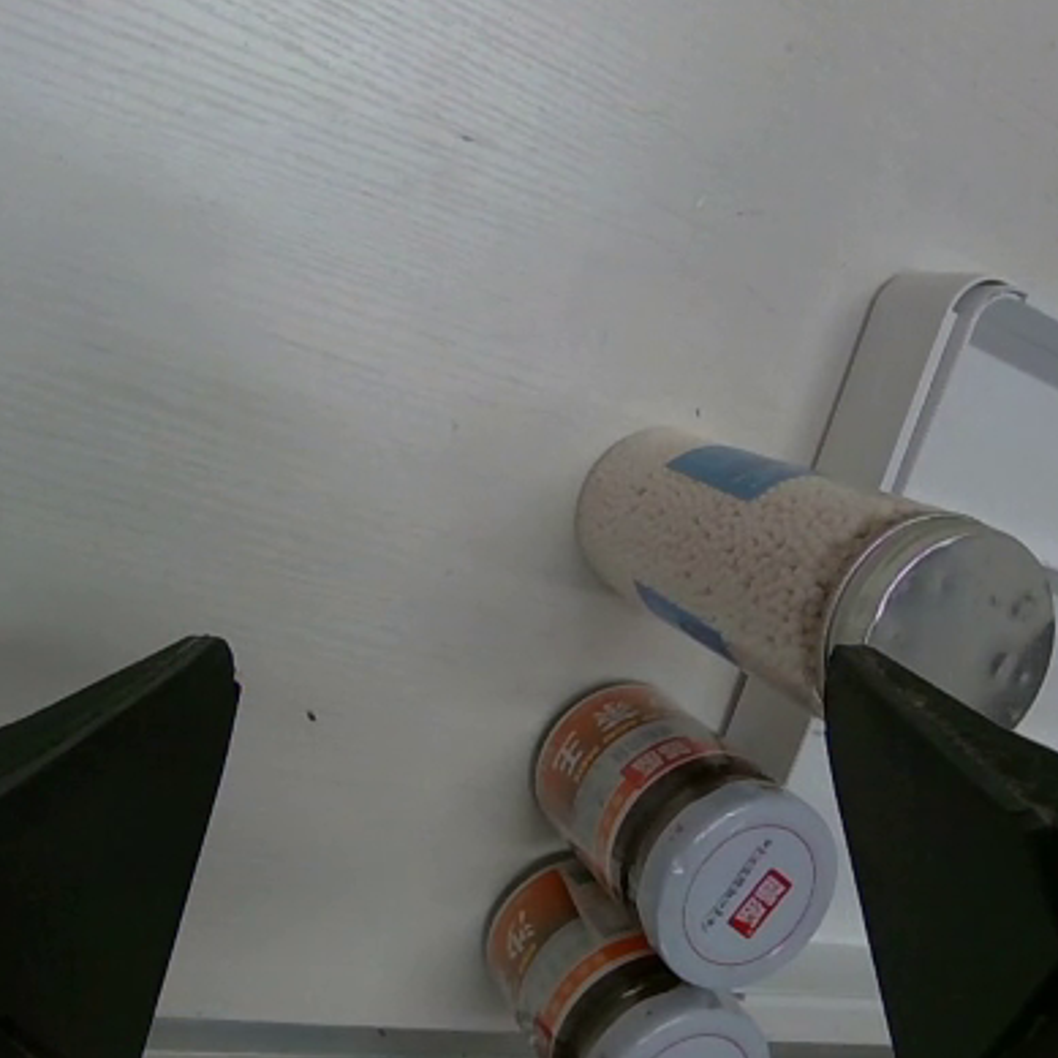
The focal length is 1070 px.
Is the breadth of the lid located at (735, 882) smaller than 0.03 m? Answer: no
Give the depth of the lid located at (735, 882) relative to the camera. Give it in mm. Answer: 301
